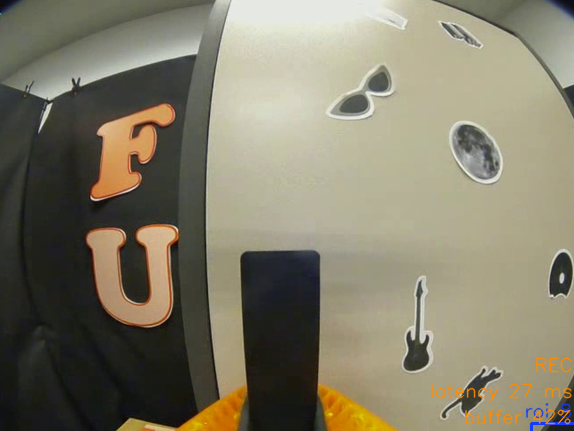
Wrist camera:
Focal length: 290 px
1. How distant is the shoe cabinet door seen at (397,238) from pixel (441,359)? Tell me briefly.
That's roughly 89 millimetres.
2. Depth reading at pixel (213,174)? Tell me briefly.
Roughly 146 millimetres from the viewpoint.
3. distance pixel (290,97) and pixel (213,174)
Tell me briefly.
Approximately 67 millimetres.
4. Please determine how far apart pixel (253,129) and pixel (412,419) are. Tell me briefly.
About 222 millimetres, straight-line.
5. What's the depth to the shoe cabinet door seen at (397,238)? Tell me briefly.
Estimated at 143 millimetres.
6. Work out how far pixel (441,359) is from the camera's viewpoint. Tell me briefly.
The camera is 134 millimetres from pixel (441,359).
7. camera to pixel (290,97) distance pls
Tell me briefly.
155 millimetres or so.
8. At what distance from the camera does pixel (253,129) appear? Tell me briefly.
151 millimetres.
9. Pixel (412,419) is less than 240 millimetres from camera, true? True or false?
true
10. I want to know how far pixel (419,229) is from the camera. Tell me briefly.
Roughly 145 millimetres.
